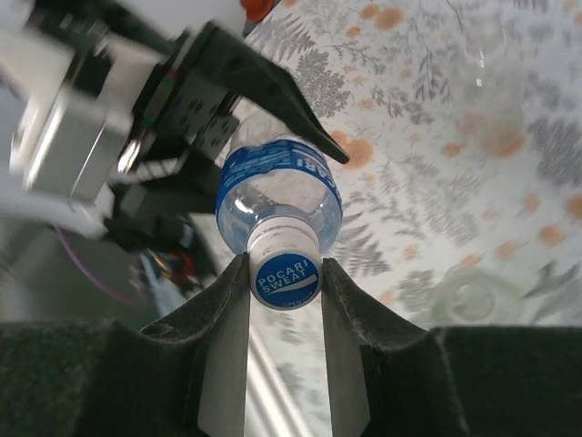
- the point at (566, 198)-the point at (166, 211) closer to camera: The point at (166, 211).
- est. distance the point at (83, 242) to the point at (166, 211): 635 millimetres.
- camera depth of the point at (306, 309): 89 millimetres.
- the point at (83, 242) depth from viewpoint: 729 millimetres.
- the point at (232, 205) distance from viewpoint: 169 millimetres.
- Euclidean the point at (566, 198)–the point at (306, 309): 380 millimetres.
- straight-line distance the point at (232, 205) to the point at (279, 181): 25 millimetres.
- the point at (279, 181) distance from viewpoint: 167 millimetres.
